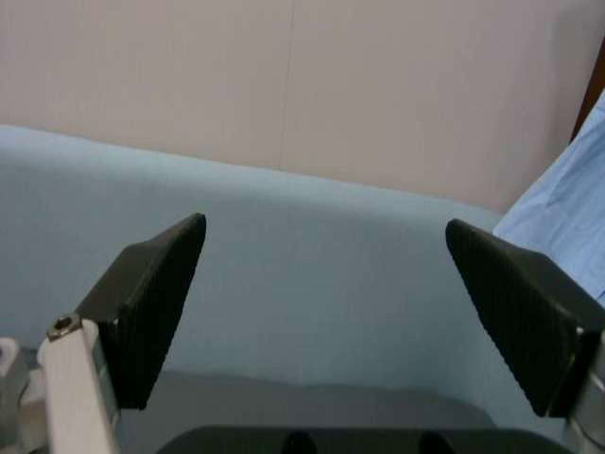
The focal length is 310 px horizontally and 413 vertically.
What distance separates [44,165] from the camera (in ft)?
2.082

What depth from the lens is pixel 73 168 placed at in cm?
64.0

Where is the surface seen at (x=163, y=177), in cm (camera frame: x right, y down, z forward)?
(-29.5, -8.3, 65.7)

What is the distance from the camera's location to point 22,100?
0.667m

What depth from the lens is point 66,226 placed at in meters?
0.659

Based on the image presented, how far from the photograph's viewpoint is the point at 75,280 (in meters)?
0.683

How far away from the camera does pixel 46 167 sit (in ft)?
2.084

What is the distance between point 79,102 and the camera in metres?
0.677

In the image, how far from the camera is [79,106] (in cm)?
67.8

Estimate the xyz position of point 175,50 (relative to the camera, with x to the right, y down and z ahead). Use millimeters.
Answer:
(-277, -297, 676)

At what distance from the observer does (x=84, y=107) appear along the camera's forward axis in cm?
68.0

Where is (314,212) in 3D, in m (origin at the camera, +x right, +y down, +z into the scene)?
(0.032, -0.027, 0.676)
